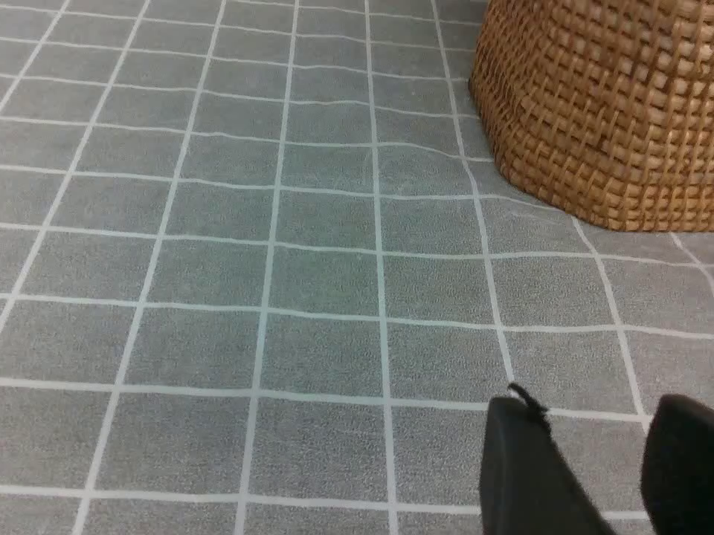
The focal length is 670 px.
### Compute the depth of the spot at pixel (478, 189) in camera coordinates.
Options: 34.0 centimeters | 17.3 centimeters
34.0 centimeters

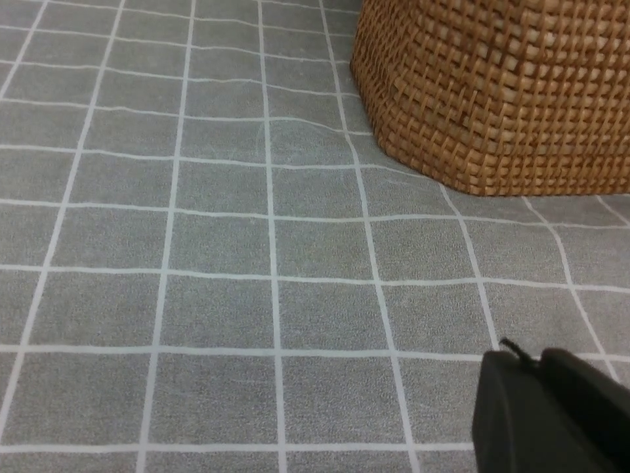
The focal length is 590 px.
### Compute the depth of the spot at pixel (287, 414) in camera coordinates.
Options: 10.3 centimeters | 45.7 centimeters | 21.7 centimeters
21.7 centimeters

